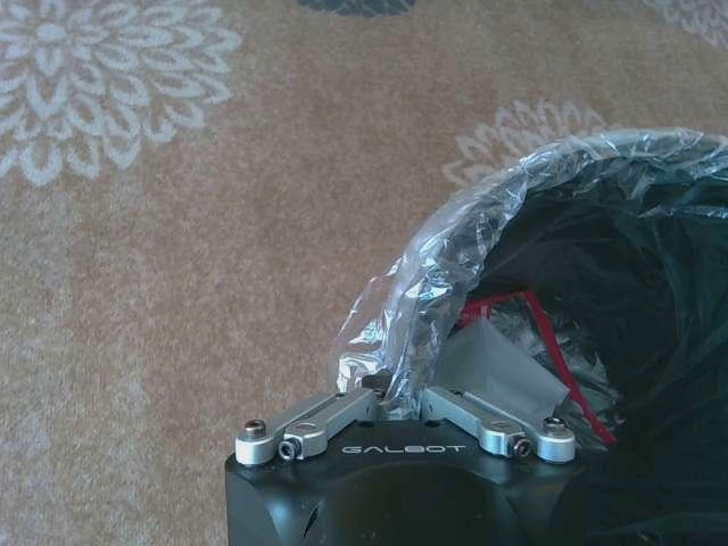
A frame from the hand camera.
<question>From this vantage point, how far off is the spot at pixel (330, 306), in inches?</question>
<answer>20.2 in</answer>
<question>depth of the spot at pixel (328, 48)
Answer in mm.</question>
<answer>657 mm</answer>
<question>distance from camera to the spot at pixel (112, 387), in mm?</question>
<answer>433 mm</answer>
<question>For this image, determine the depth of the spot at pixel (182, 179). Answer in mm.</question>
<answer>529 mm</answer>
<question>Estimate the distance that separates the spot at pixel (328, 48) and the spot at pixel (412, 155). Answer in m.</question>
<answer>0.211 m</answer>
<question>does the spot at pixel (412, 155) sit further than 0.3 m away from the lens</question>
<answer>yes</answer>
